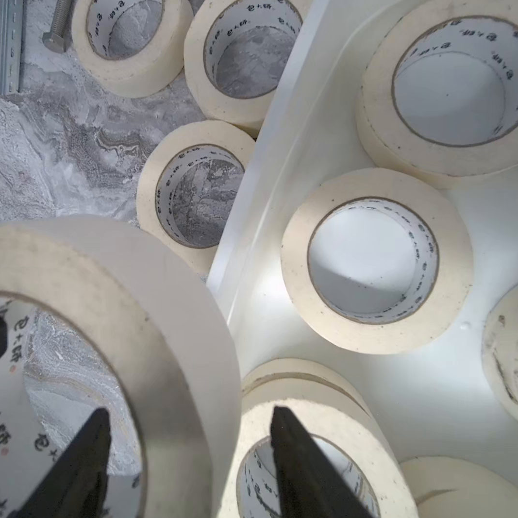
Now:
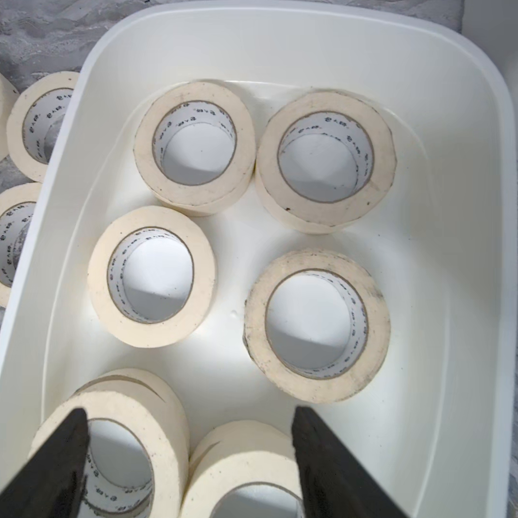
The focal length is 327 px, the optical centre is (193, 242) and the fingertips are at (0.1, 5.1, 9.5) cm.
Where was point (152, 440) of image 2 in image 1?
[383, 481]
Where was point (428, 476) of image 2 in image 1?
out of view
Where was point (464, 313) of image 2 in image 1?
out of view
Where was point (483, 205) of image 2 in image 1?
out of view
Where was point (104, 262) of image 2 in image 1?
[306, 236]
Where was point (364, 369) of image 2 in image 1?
out of view
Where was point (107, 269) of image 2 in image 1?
[308, 244]
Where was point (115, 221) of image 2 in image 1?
[325, 183]
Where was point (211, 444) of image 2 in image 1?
[436, 490]
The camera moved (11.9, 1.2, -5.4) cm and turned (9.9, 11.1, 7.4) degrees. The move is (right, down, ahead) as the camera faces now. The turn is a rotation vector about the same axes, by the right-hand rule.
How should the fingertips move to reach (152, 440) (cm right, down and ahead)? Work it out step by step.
In image 1: (383, 481)
Lens distortion: small
With the camera's turn undone = (383, 481) rotated by (-9.9, -11.1, -7.4) degrees = (359, 523)
Shift in x = 359 - 152 = 207 px
Pixels from centre = 359 - 193 = 166 px
Depth = (focal length * move right - pixels from centre * move ahead) / shift = (327 * 11.9 - 166 * (-5.4)) / 207 = (3891.3 - (-896.4)) / 207 = 4787.7 / 207 = 23.1 cm
Right of the camera ~ -2.9 cm
Down from the camera ~ 13.1 cm
Offset = (right, down, depth) - fingertips = (-2.9, 13.1, 23.1) - (0.1, 5.1, 9.5) = (-3.0, 8.0, 13.6) cm
If I closed now, would that point be between the fingertips? no
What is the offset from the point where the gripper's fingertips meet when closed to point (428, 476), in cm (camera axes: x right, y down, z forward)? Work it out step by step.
In image 1: out of view, so can't triangulate
Depth by eye ~ 23.3 cm
Right of the camera ~ 16.8 cm
Down from the camera ~ 15.6 cm
Offset = (right, down, depth) - fingertips = (16.8, 15.6, 23.3) - (0.1, 5.1, 9.5) = (16.7, 10.5, 13.8) cm
If I closed now, would that point be between the fingertips? no
